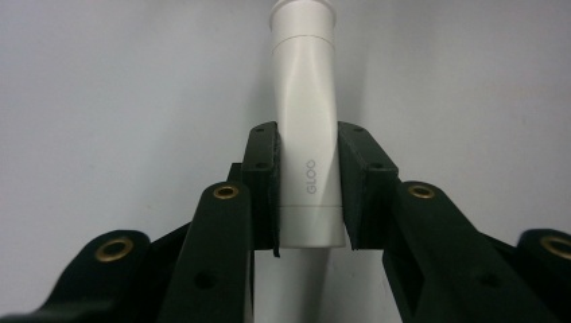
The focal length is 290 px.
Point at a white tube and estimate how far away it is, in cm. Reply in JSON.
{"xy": [302, 22], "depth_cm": 9.6}
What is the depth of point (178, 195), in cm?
12.6
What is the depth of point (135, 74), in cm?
15.8
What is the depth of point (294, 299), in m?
0.11
